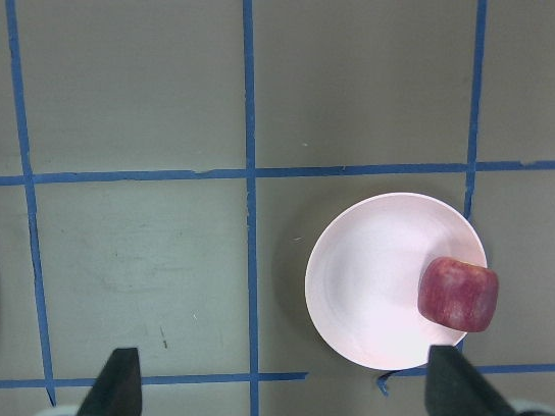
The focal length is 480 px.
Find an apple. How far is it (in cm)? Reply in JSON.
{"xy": [458, 291], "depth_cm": 47.0}
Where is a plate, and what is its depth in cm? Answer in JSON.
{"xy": [369, 259], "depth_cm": 53.2}
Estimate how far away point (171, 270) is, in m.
0.536
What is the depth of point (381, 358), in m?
0.540
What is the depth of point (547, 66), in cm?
50.2
